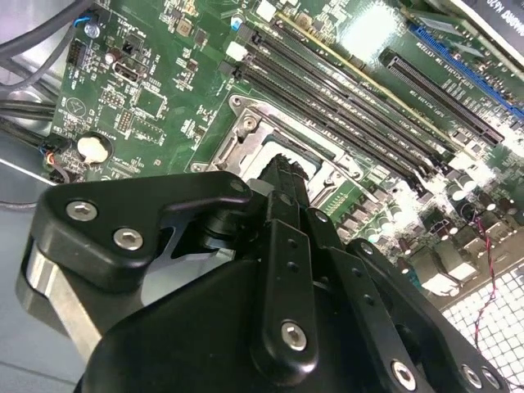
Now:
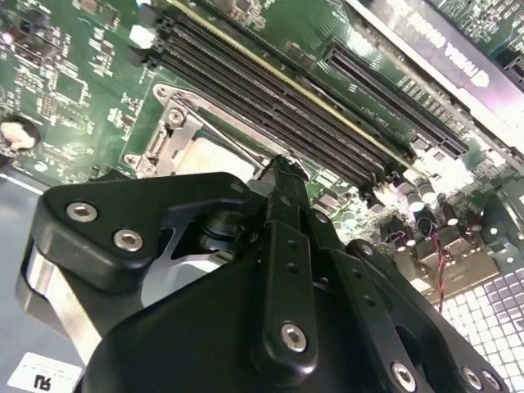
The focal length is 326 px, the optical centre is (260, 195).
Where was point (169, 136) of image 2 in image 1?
[239, 142]
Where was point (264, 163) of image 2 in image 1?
[324, 163]
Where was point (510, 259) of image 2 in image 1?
out of view
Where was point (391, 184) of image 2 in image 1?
[438, 174]
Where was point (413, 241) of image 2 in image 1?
[456, 229]
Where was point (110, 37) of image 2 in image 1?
[196, 55]
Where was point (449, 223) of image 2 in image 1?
[488, 208]
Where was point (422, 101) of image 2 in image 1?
[462, 100]
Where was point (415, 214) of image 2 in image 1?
[457, 202]
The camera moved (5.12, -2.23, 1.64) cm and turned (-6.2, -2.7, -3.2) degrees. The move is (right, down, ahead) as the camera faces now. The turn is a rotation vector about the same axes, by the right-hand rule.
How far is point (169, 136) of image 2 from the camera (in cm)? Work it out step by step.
Match in image 1: (239, 142)
Lens distortion: small
With the camera's turn undone = (239, 142) rotated by (6.2, 2.7, 3.2) degrees = (258, 104)
Shift in x = 258 − 169 = 89 px
Pixels from centre = 258 − 260 = -2 px
Depth = (focal length × move right − pixels from centre × move ahead) / shift = (326 × 5.12 − (-2) × 1.64) / 89 = (1669.12 − (-3.28)) / 89 = 1672.4 / 89 = 18.8 cm
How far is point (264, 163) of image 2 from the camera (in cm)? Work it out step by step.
Match in image 1: (324, 163)
Lens distortion: small
With the camera's turn undone = (324, 163) rotated by (6.2, 2.7, 3.2) degrees = (344, 131)
Shift in x = 344 − 264 = 80 px
Pixels from centre = 344 − 260 = 84 px
Depth = (focal length × move right − pixels from centre × move ahead) / shift = (326 × 5.12 − 84 × 1.64) / 80 = (1669.12 − 137.76) / 80 = 1531.36 / 80 = 19.1 cm
